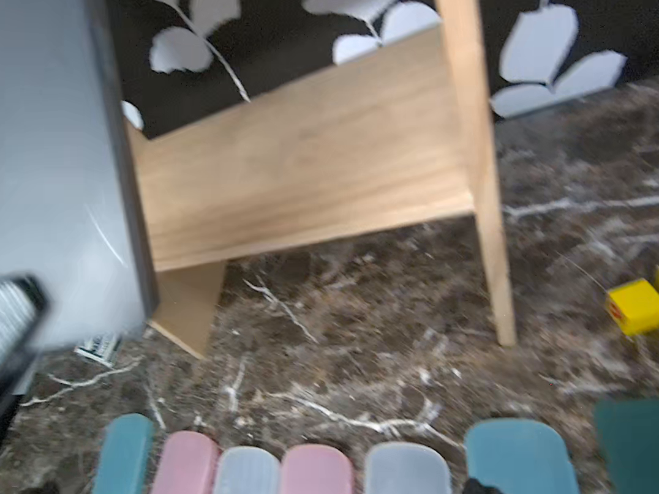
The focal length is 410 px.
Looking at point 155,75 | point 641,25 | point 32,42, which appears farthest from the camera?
point 155,75

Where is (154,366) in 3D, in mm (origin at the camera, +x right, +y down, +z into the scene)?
(-270, 173, 589)

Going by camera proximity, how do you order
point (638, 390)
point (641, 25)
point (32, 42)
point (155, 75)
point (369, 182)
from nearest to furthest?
point (32, 42)
point (369, 182)
point (638, 390)
point (641, 25)
point (155, 75)

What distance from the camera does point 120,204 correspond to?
13.7cm

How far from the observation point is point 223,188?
1.310 feet

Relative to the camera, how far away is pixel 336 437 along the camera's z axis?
447 mm

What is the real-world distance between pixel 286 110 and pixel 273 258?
0.249m

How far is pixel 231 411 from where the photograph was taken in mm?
505

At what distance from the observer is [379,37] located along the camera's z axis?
1.805 ft

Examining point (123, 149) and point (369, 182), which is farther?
point (369, 182)

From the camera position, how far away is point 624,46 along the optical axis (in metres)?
0.556

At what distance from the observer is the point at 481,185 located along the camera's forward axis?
0.913 feet

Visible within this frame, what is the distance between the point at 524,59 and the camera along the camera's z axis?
1.861ft

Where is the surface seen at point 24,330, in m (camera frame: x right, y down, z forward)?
(-0.108, 0.027, 0.127)

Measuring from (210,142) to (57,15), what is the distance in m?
0.326

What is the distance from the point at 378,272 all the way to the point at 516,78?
288 mm

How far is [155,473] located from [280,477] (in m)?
0.185

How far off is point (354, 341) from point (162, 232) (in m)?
0.253

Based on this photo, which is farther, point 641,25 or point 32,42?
point 641,25

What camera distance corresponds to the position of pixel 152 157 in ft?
1.603

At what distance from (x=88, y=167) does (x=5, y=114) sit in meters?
0.036

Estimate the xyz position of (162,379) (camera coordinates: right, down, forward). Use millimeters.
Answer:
(-249, 184, 569)

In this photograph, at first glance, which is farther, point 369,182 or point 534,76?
point 534,76
